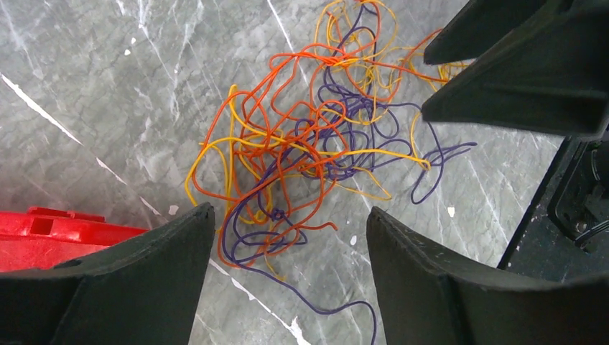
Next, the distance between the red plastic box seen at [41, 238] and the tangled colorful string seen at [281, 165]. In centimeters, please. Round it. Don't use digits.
Fifteen centimetres.
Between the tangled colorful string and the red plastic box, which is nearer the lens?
The red plastic box.
